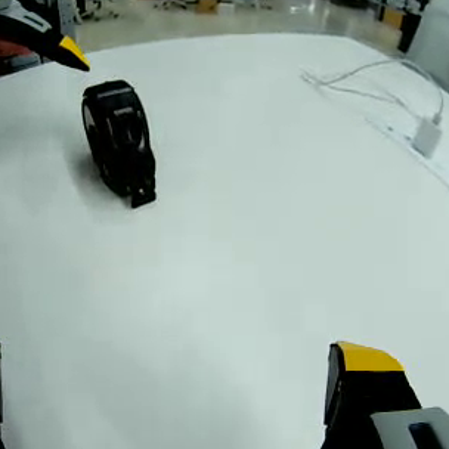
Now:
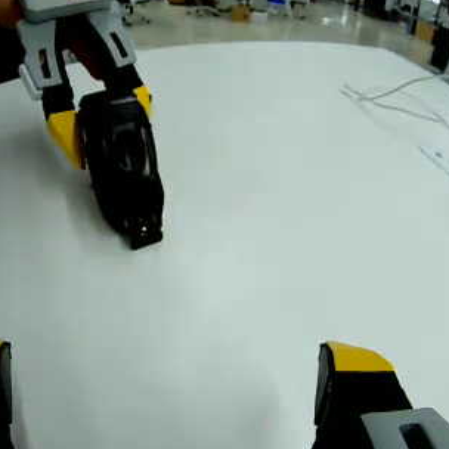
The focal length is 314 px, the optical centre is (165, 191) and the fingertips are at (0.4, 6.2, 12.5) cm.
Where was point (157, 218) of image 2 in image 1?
[150, 181]
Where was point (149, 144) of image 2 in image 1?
[144, 123]
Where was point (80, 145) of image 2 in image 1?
[83, 127]
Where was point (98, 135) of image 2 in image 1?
[102, 117]
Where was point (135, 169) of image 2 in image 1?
[133, 142]
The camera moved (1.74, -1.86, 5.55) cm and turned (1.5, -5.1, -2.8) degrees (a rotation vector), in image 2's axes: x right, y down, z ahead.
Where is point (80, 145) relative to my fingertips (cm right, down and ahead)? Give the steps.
In image 1: (83, 127)
Lens distortion: small
With the camera's turn undone = (83, 127) rotated by (-1.5, 5.1, 2.8) degrees = (116, 133)
Parallax in x = 116 − 80 = 36 px
Pixels from centre = 116 − 165 = -49 px
Depth = (focal length × move right − pixels from centre × move ahead) / parallax = (314 × 1.74 − (-49) × 5.55) / 36 = (546.36 − (-271.95)) / 36 = 818.31 / 36 = 22.7 cm
Right of the camera ≈ -6.3 cm
Down from the camera ≈ -3.4 cm
Offset = (right, down, depth) − fingertips = (-6.3, -3.4, 22.7) − (0.4, 6.2, 12.5) = (-6.7, -9.6, 10.2) cm
Between the fingers? no
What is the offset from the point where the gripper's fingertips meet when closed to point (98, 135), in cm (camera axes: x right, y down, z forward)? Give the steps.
In image 1: (102, 117)
Lens distortion: small
With the camera's turn undone = (102, 117) rotated by (-1.5, 5.1, 2.8) degrees = (134, 124)
Parallax in x = 134 − 98 = 36 px
Pixels from centre = 134 − 165 = -31 px
Depth = (focal length × move right − pixels from centre × move ahead) / parallax = (314 × 1.74 − (-31) × 5.55) / 36 = (546.36 − (-172.05)) / 36 = 718.41 / 36 = 20.0 cm
Right of the camera ≈ -4.4 cm
Down from the camera ≈ -3.7 cm
Offset = (right, down, depth) − fingertips = (-4.4, -3.7, 20.0) − (0.4, 6.2, 12.5) = (-4.8, -9.9, 7.5) cm
Between the fingers? no
